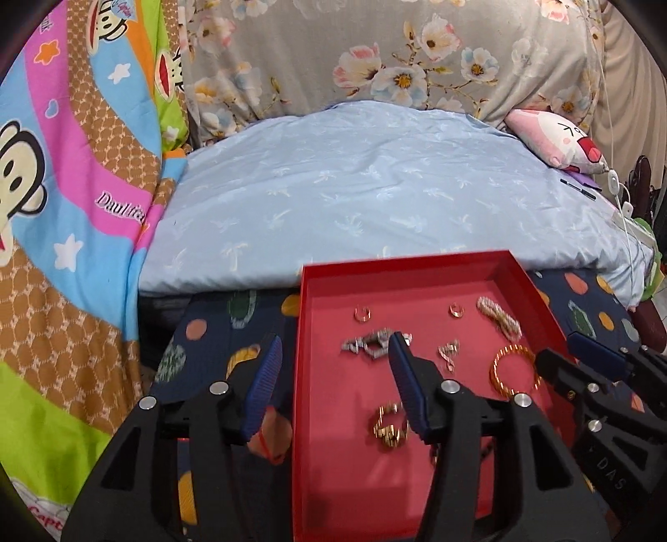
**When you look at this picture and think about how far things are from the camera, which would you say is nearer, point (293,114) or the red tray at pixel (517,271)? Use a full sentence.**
Of point (293,114) and the red tray at pixel (517,271), the one in front from the camera's view is the red tray at pixel (517,271).

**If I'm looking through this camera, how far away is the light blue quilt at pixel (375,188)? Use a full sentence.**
From the lens, the light blue quilt at pixel (375,188) is about 40.1 centimeters away.

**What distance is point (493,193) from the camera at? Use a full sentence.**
The distance from the camera to point (493,193) is 39.5 centimeters.

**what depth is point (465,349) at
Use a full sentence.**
The depth of point (465,349) is 22.1 centimeters.

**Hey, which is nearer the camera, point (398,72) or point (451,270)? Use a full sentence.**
Between point (398,72) and point (451,270), the lens is nearest to point (451,270).

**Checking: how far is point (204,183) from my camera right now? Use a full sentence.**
The range from the camera to point (204,183) is 47.6 centimeters.

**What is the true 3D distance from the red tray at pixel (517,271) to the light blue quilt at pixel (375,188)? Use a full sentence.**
Going straight from the red tray at pixel (517,271) to the light blue quilt at pixel (375,188) covers 25.5 centimeters.

